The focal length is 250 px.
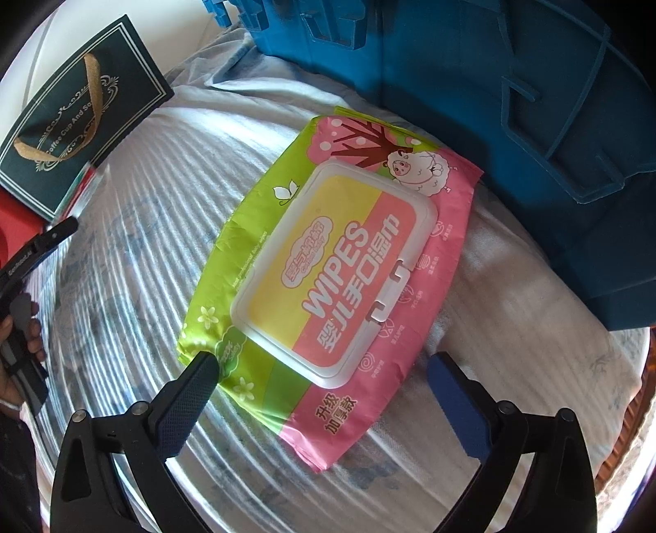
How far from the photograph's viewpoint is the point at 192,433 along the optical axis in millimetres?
128

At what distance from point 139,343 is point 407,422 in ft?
0.628

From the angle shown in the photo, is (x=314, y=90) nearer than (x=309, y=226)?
No

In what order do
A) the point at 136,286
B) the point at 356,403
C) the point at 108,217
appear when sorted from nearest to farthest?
the point at 356,403
the point at 136,286
the point at 108,217

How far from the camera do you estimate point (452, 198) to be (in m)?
0.111

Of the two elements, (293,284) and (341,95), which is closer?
(293,284)

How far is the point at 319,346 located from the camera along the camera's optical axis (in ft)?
0.330

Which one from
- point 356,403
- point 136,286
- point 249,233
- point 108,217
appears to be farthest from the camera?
point 108,217

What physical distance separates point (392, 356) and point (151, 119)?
1.323ft

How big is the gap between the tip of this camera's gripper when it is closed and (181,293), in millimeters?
108

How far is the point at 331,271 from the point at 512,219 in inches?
5.64

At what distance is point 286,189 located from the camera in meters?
0.121

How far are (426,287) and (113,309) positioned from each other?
23.9 cm

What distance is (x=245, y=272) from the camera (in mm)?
113

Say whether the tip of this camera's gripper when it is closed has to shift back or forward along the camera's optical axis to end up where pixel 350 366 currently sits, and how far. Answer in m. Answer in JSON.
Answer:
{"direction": "back", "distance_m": 0.030}

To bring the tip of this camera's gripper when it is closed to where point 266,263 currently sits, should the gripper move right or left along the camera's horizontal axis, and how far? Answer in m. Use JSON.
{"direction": "left", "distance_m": 0.026}

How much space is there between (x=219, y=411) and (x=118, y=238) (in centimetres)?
19.5

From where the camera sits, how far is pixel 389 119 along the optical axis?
0.568ft

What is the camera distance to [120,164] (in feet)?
0.766

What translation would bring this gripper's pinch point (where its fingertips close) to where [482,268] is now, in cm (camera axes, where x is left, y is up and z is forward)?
(-9.4, 4.3, 0.1)

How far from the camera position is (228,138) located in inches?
8.01

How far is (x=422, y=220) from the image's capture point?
10.8 centimetres

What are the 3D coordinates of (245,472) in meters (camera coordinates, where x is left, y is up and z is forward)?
(0.047, -0.118, 0.117)

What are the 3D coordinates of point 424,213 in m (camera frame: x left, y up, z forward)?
(-0.047, 0.031, 0.108)

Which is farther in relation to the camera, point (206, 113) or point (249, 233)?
point (206, 113)

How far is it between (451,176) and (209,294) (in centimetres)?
13.7

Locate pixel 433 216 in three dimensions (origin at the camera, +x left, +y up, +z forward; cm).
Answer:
(-5.2, 3.0, 10.8)
